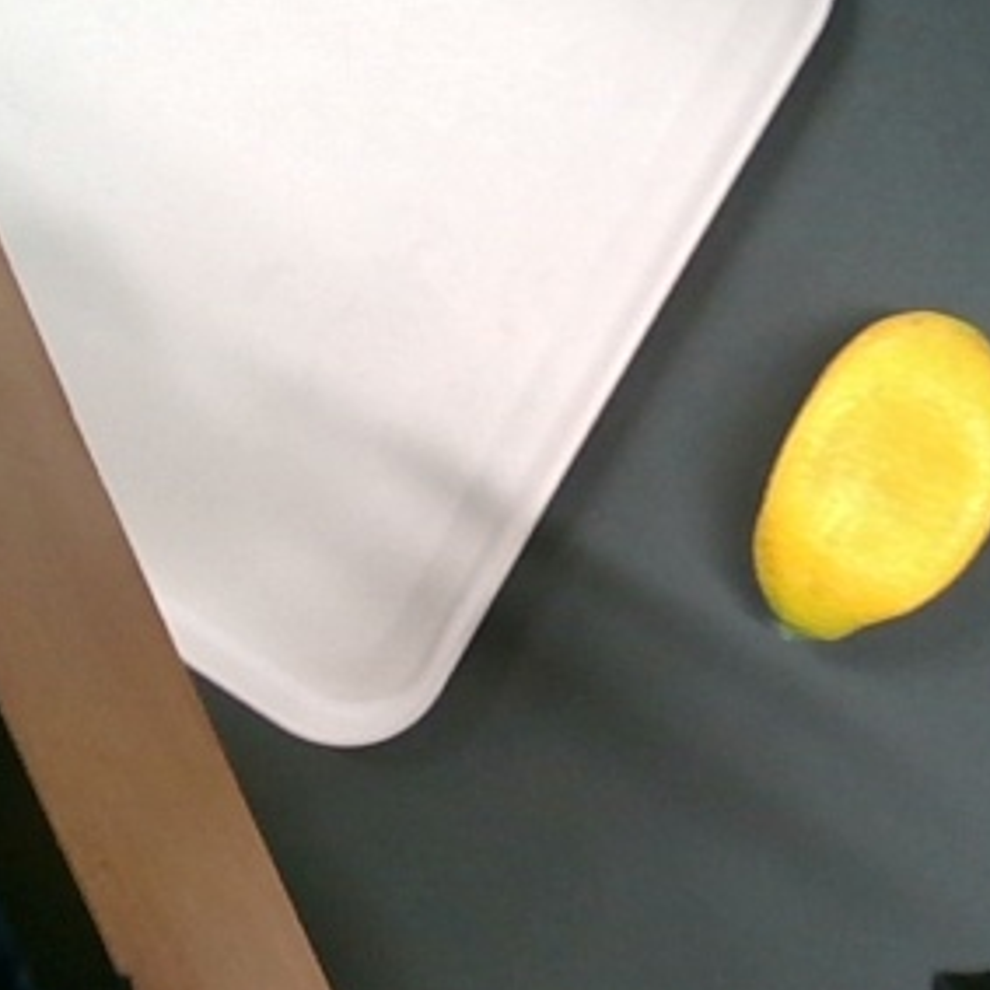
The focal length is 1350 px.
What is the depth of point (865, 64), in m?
0.348
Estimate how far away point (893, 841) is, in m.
0.371
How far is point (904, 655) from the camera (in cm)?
36.5
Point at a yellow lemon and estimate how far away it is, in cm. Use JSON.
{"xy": [886, 474], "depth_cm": 32.1}
